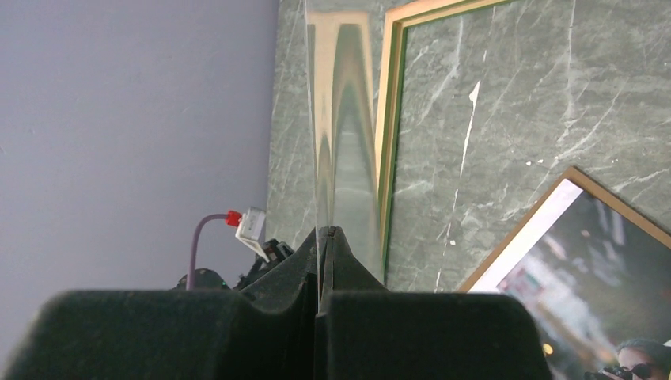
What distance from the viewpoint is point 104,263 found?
68.3cm

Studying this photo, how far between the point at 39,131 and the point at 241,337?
74.1 cm

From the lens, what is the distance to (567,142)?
0.941 ft

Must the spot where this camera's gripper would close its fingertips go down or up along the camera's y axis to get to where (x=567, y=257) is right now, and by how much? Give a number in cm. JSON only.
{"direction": "down", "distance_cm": 4.0}

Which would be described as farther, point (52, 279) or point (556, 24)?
point (52, 279)

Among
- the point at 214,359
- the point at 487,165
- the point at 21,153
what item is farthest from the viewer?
the point at 21,153

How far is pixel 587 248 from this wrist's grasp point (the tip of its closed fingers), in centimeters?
24.3

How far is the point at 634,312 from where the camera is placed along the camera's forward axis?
25.4cm

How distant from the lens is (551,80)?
0.294m

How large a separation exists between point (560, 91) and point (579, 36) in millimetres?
44

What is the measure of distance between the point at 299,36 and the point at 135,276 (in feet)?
1.962

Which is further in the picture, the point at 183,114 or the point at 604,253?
the point at 183,114

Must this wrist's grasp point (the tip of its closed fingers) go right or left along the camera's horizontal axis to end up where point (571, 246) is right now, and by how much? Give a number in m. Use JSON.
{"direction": "right", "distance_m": 0.199}

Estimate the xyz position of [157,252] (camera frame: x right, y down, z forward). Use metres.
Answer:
(-0.398, 0.137, 0.735)

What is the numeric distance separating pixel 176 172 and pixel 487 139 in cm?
61.1

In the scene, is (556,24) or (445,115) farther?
(445,115)

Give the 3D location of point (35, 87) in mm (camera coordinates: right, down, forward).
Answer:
(-501, -165, 556)

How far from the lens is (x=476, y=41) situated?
1.145ft

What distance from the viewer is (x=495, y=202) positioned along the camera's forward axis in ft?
1.128

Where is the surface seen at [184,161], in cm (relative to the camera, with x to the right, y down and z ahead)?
(-32.8, -5.5, 71.6)

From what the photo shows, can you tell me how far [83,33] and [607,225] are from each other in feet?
2.514

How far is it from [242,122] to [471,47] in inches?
21.23

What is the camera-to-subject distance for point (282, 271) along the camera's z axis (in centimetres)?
9.1

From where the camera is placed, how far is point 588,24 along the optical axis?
27.0 centimetres

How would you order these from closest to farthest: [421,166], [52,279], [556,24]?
[556,24] < [421,166] < [52,279]

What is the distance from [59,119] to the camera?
0.583 meters

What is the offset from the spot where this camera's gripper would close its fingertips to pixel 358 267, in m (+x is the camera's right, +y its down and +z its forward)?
(0.010, 0.003, -0.055)
